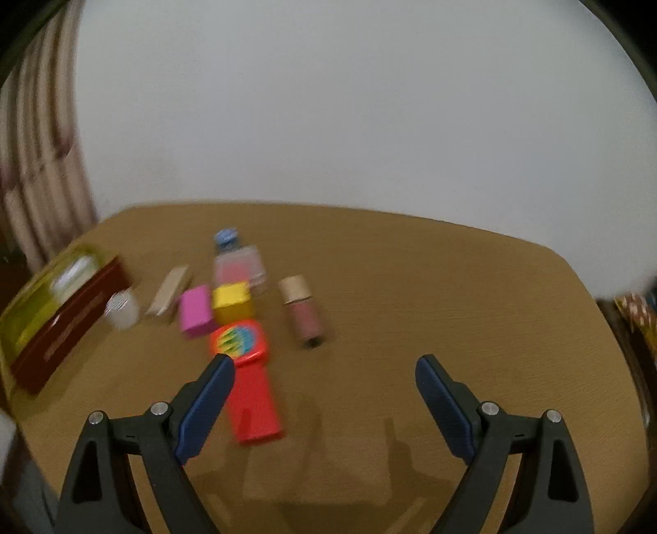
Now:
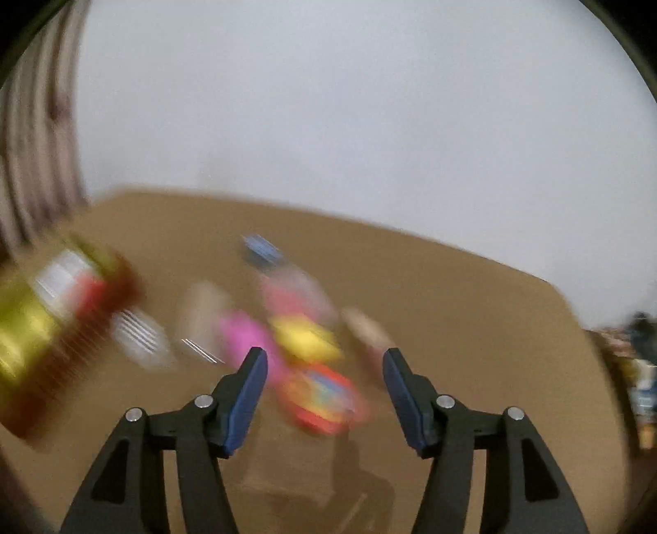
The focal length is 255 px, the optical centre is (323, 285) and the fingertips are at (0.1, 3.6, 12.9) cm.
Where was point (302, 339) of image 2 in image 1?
[231, 299]
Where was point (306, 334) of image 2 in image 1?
[234, 293]
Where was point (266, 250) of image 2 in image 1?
[232, 236]
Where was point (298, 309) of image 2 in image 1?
[238, 278]
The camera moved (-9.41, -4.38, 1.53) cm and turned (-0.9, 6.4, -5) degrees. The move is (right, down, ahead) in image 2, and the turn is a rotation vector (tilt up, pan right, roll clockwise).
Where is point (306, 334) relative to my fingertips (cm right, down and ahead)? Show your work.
Match in image 1: (234, 293)
Lens distortion: small
Without the rotation = (234, 293) rotated by (0.9, -6.4, 5) degrees = (200, 280)
Shift in x = 200 − 306 = -106 px
Pixels from centre = 200 − 323 = -123 px
Depth = (focal length × move right − pixels from centre × move ahead) ÷ shift = (255 × (-9.41) − (-123) × 1.53) ÷ (-106) = (-2399.55 − (-188.19)) ÷ (-106) = -2211.36 ÷ (-106) = 20.9 cm
Right of the camera = (x − centre x) × depth ÷ focal length = (306 − 323) × 20.9 ÷ 255 = -1.4 cm
Down from the camera = (y − centre y) × depth ÷ focal length = (334 − 285) × 20.9 ÷ 255 = 4.0 cm
From the fingertips = (right, down, depth) − fingertips = (-1.4, 4.0, 20.9) − (0.1, 3.6, 12.9) = (-1.5, 0.4, 8.0) cm
If I closed now, would that point be between the fingertips? no
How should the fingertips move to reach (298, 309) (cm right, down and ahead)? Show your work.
Match in image 1: (238, 278)
Lens distortion: small
Without the rotation = (238, 278) rotated by (0.9, -6.4, 5) degrees = (206, 265)
Shift in x = 206 − 298 = -92 px
Pixels from centre = 206 − 323 = -117 px
Depth = (focal length × move right − pixels from centre × move ahead) ÷ shift = (255 × (-9.41) − (-117) × 1.53) ÷ (-92) = (-2399.55 − (-179.01)) ÷ (-92) = -2220.54 ÷ (-92) = 24.1 cm
Right of the camera = (x − centre x) × depth ÷ focal length = (298 − 323) × 24.1 ÷ 255 = -2.4 cm
Down from the camera = (y − centre y) × depth ÷ focal length = (309 − 285) × 24.1 ÷ 255 = 2.3 cm
From the fingertips = (right, down, depth) − fingertips = (-2.4, 2.3, 24.1) − (0.1, 3.6, 12.9) = (-2.5, -1.3, 11.2) cm
If I closed now, would that point be between the fingertips? no
